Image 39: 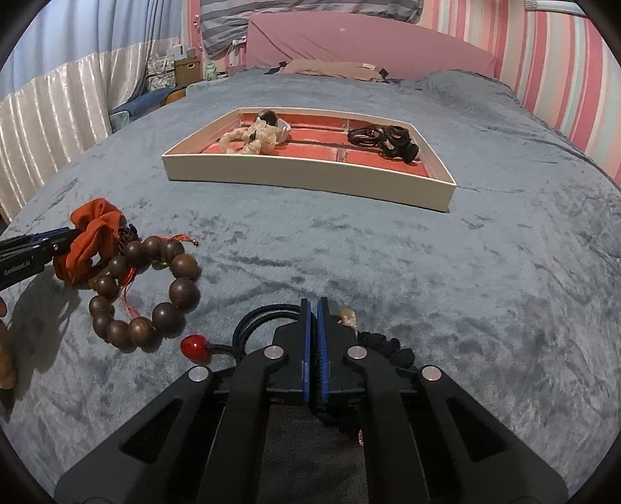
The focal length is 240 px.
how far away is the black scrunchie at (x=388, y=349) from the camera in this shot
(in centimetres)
11.3cm

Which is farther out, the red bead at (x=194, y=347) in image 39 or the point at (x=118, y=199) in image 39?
The point at (x=118, y=199) in image 39

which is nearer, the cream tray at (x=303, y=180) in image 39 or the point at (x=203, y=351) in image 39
The point at (x=203, y=351) in image 39

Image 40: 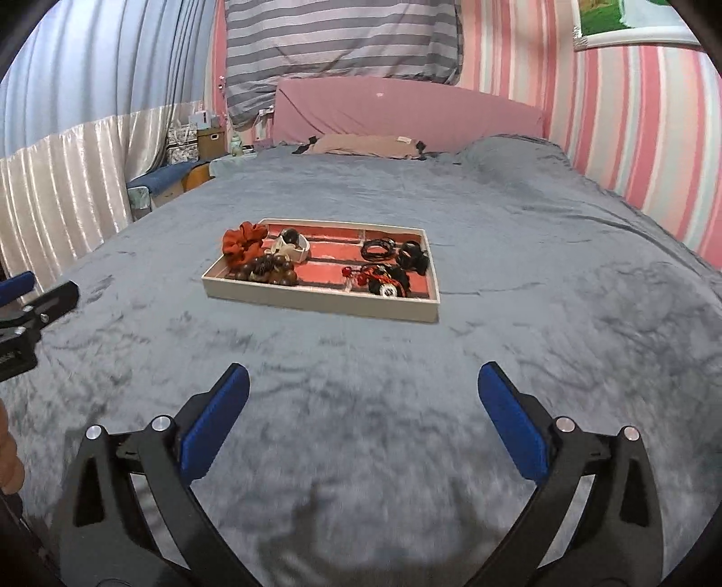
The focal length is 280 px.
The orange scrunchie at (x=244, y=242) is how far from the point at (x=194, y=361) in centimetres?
23.0cm

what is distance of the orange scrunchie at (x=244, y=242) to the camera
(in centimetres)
43.7cm

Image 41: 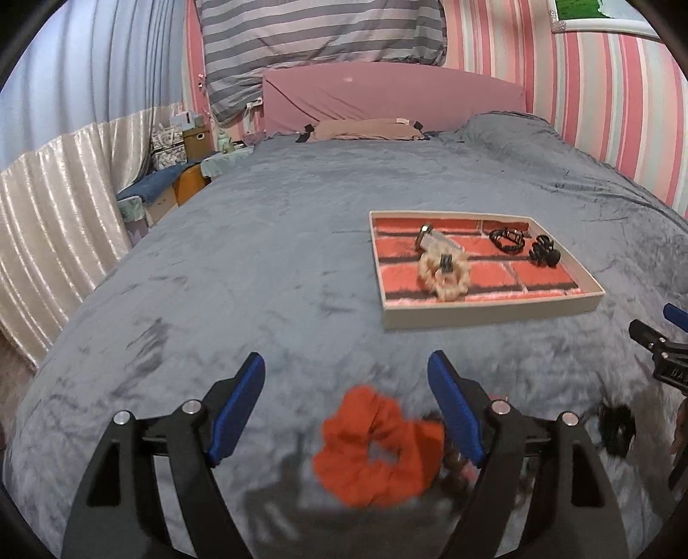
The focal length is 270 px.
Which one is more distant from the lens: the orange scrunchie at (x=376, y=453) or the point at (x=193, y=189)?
The point at (x=193, y=189)

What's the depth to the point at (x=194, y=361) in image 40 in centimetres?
27.4cm

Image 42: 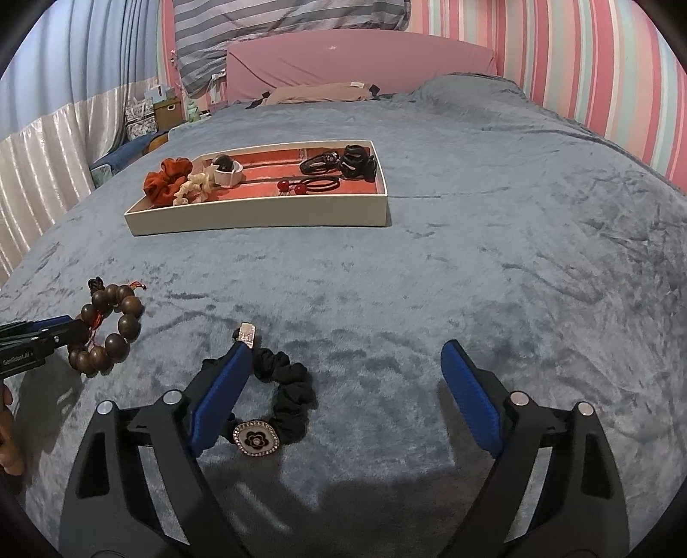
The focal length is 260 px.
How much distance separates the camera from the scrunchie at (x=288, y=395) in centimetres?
12.5cm

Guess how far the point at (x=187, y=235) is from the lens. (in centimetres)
26.3cm

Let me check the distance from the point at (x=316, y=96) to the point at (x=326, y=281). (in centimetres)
158.1cm

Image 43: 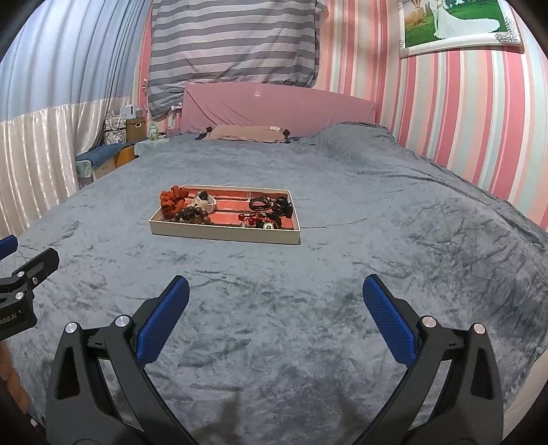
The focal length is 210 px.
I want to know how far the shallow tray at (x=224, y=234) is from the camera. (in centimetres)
42.7cm

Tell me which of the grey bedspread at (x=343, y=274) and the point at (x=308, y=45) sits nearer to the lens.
The grey bedspread at (x=343, y=274)

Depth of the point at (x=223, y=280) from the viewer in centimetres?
33.0cm

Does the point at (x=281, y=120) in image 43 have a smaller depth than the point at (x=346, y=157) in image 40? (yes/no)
No

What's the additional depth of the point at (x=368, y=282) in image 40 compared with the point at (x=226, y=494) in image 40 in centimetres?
25.4cm

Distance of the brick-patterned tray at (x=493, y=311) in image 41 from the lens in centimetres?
24.9cm

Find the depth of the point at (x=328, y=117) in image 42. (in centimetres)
79.5cm

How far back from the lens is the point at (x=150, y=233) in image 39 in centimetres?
18.6cm

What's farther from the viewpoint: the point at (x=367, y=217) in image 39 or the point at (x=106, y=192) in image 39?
The point at (x=106, y=192) in image 39

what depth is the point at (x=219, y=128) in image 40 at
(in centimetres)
183.5cm

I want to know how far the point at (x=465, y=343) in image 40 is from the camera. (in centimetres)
32.4cm

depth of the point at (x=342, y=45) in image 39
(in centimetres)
129.8cm

